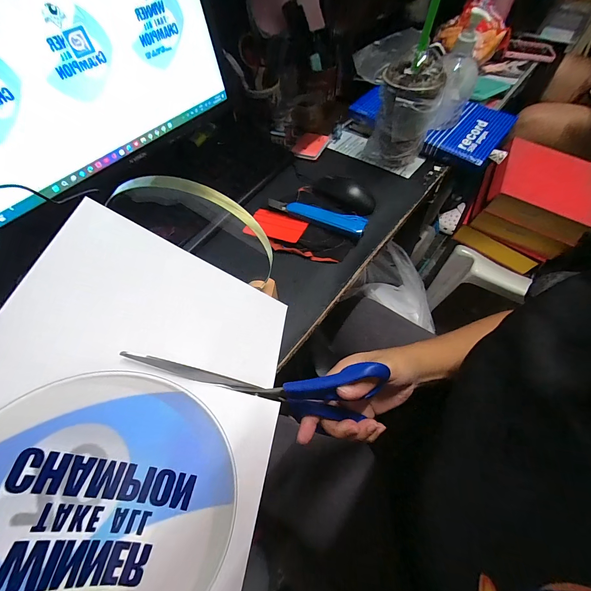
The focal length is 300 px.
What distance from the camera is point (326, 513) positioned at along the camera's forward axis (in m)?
0.440

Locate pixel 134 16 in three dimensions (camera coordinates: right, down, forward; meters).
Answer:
(-0.219, -0.379, 0.410)

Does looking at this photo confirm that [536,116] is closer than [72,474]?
No

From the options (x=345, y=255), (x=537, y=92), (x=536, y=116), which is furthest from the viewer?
(x=537, y=92)

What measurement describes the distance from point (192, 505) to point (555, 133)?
4.349 feet

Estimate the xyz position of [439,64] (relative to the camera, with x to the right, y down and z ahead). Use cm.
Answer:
(22.7, -36.5, 47.5)

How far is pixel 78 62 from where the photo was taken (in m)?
0.383

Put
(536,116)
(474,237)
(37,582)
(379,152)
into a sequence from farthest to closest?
(536,116) > (474,237) > (379,152) > (37,582)

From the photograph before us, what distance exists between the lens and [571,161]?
2.476 feet

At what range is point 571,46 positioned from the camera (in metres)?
0.969

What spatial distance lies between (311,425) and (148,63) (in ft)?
1.787

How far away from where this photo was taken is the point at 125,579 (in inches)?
7.60

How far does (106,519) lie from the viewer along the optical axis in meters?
0.197

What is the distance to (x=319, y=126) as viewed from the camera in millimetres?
659

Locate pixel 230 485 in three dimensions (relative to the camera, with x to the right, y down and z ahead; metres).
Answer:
(-0.050, 0.146, 0.228)

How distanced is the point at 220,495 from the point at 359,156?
0.609 m

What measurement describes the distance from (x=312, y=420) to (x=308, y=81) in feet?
2.194

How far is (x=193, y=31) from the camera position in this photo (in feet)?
1.579

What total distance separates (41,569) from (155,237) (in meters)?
0.235

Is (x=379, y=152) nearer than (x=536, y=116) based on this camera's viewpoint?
Yes

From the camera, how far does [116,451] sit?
211 millimetres

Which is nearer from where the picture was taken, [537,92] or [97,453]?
[97,453]

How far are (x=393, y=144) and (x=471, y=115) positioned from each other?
22.6cm
